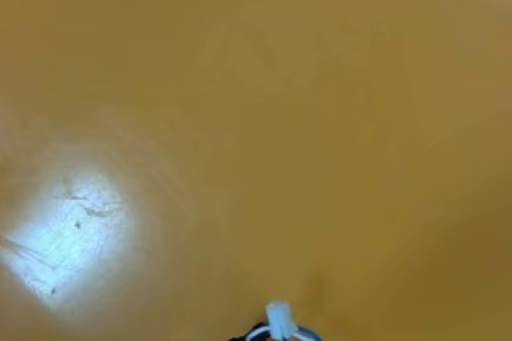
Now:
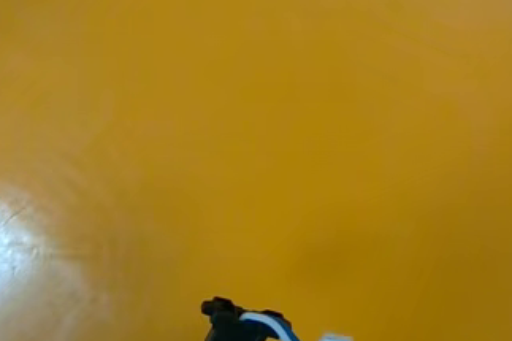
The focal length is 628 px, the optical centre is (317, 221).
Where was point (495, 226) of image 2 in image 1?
out of view
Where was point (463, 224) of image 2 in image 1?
out of view
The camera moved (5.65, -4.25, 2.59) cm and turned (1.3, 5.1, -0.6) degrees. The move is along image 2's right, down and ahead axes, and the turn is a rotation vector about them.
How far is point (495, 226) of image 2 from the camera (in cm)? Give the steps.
Match in image 1: out of view, so can't triangulate
Depth by eye ≈ 12.6 cm
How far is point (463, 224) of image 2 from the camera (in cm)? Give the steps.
Match in image 1: out of view, so can't triangulate
Depth by eye ≈ 12.6 cm
